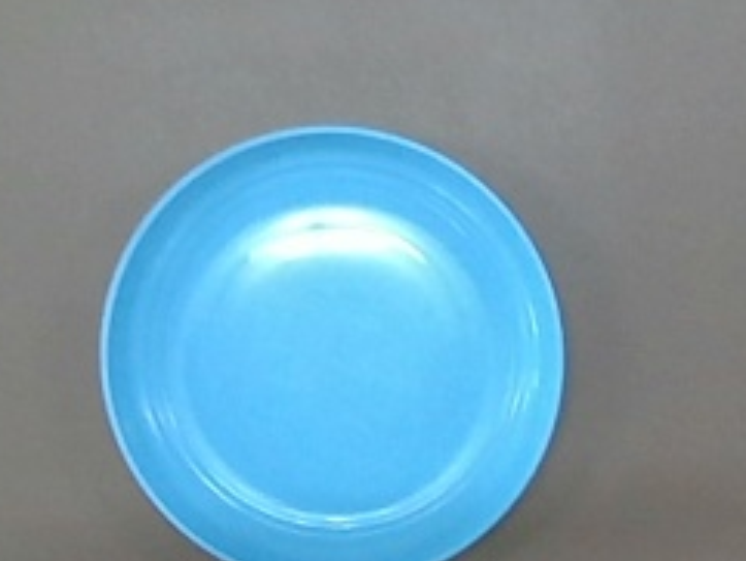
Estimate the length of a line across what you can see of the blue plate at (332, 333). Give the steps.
Physical span ≈ 19.7 cm
Edges: (103, 357), (561, 357)
Span in pixels = 561 − 103 = 458 px
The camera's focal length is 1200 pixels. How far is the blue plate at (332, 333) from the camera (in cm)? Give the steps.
Depth = focal length × physical span ÷ span in pixels = 1200 × 19.7 ÷ 458 = 51.6 cm
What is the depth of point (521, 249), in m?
0.51
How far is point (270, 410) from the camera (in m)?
0.53
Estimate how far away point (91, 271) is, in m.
0.53
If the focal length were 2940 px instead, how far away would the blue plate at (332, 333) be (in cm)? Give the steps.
Depth = focal length × physical span ÷ span in pixels = 2940 × 19.7 ÷ 458 = 126.5 cm
